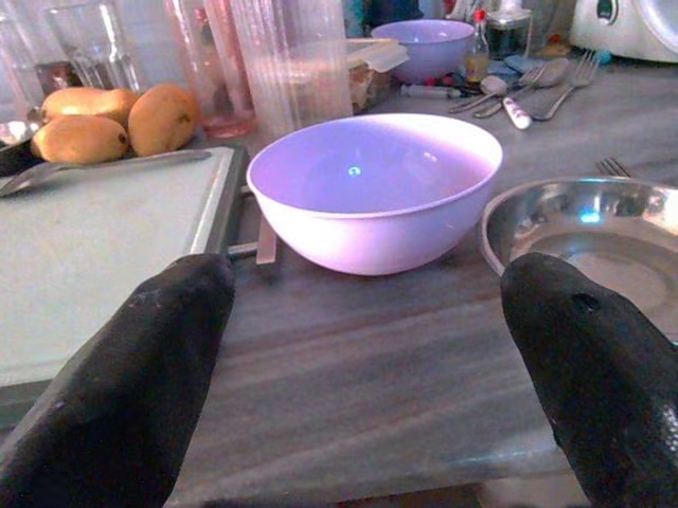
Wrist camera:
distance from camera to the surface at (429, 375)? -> ~7.3 inches.
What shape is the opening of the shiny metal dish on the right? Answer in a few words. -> Round, with a rim
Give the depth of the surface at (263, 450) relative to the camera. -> ~6.6 inches.
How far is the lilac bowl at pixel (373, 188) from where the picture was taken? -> ~11.4 inches.
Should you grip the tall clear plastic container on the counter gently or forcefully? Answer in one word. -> Gently
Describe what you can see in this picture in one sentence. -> Two dark gripper fingers frame a light purple bowl on a grey streaked countertop, with a metal dish to the right, a pale board and some yellow-orange fruit to the left, and clear containers, forks and another purple bowl behind.
